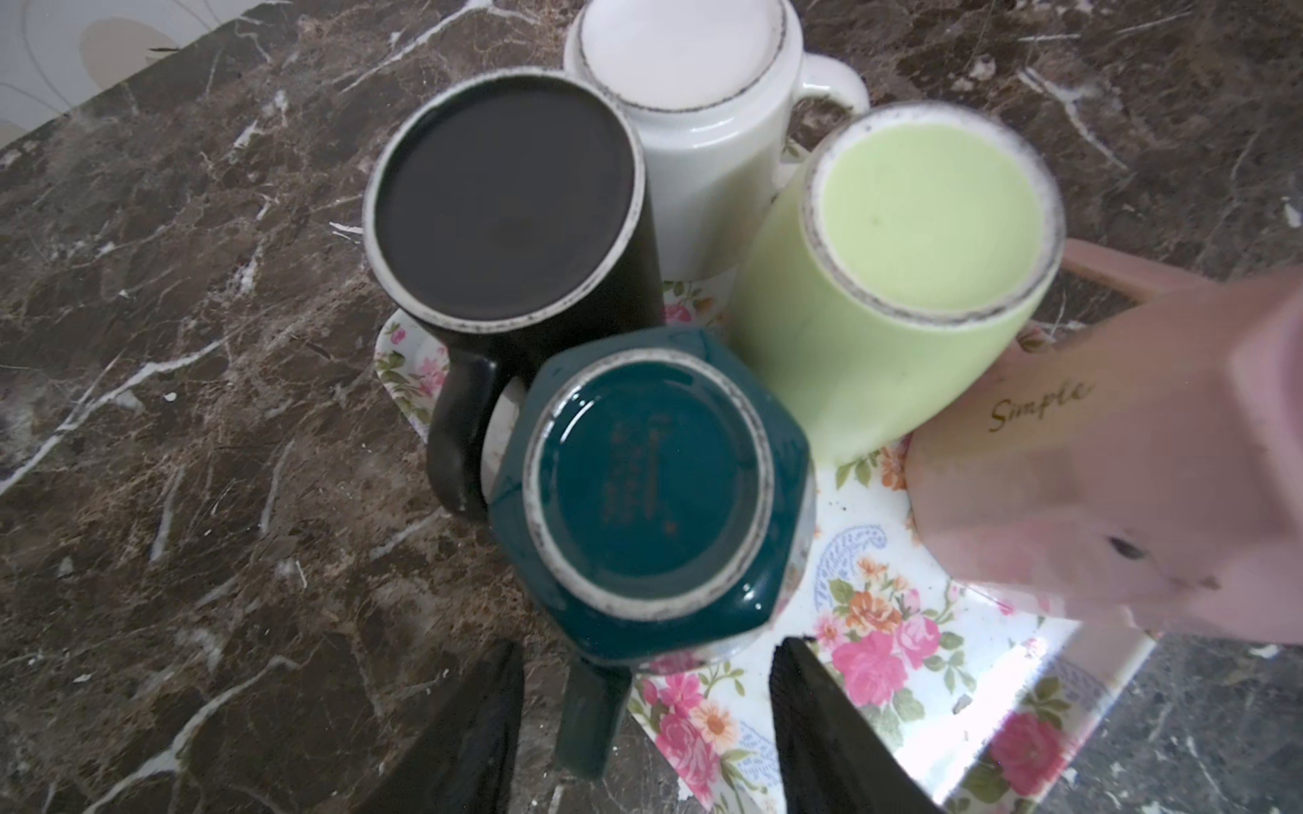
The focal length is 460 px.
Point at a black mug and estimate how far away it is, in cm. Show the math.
Pixel: (500, 198)
Edge pixels: (411, 317), (655, 249)
Apparent size = √((655 − 411)² + (317 − 249)²) = 253 px
Actual size ≈ 6.6 cm
Distance = focal length × actual size ÷ apparent size = 460 × 6.6 ÷ 253 = 12.0 cm
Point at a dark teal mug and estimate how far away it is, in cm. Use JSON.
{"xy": [649, 479], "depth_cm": 8.4}
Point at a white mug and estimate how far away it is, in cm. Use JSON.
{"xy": [704, 106], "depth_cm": 14.2}
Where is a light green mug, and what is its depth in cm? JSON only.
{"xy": [917, 232], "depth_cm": 10.3}
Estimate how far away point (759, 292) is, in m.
0.13
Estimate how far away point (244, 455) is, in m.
0.22
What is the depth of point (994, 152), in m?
0.11
